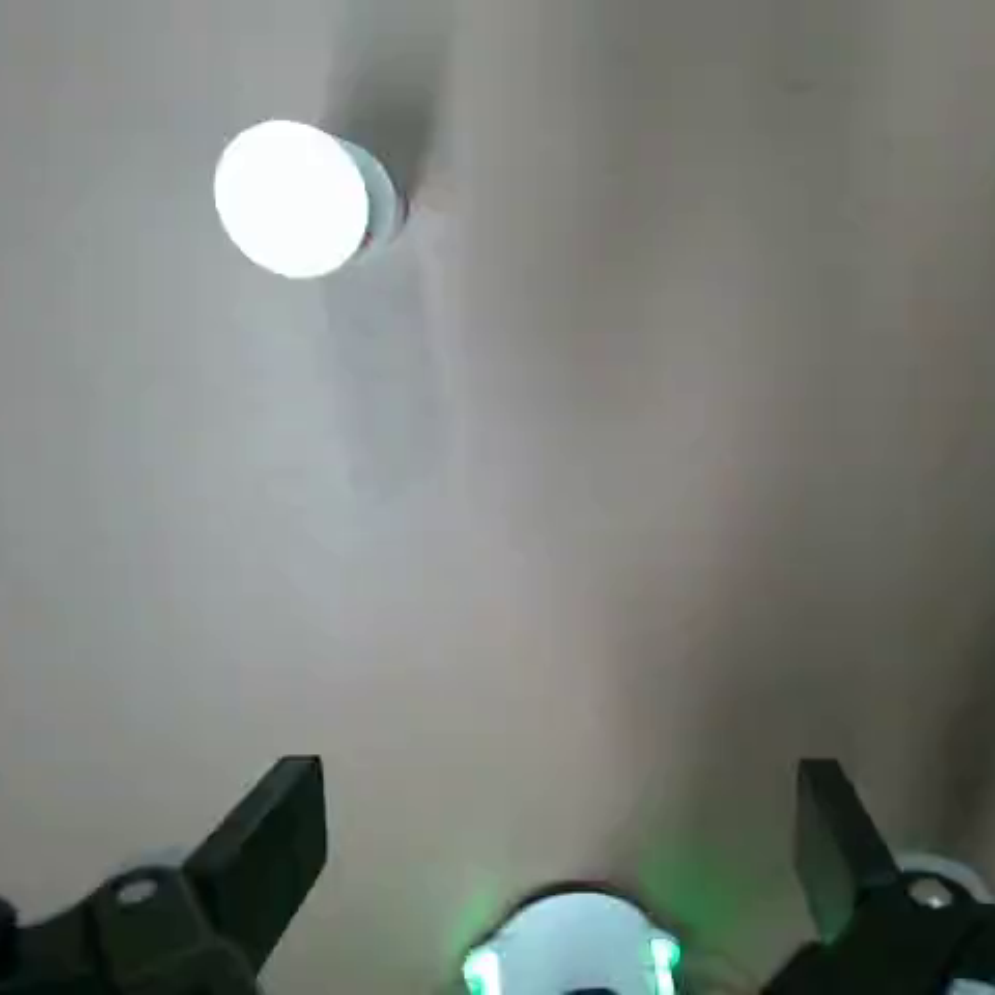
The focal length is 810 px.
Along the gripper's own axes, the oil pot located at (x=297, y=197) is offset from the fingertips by 12.0 cm left, 15.3 cm up and 18.4 cm forward.
